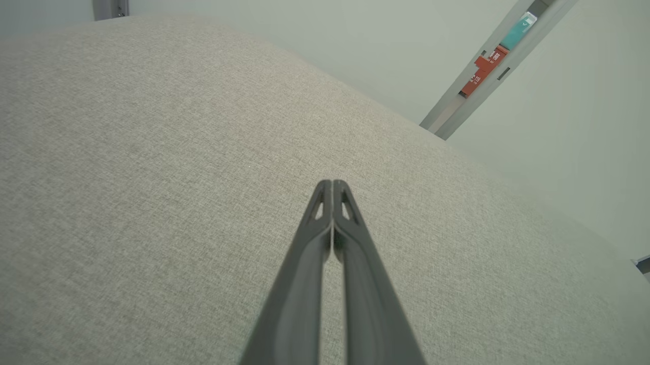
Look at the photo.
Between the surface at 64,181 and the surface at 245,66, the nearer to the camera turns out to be the surface at 64,181.
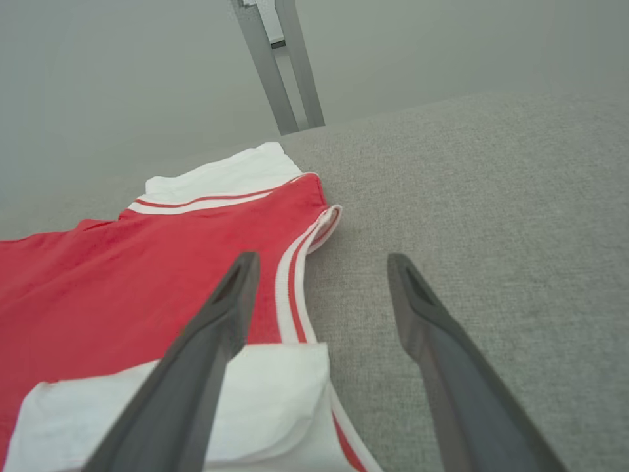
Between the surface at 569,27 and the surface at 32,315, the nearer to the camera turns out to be the surface at 32,315.
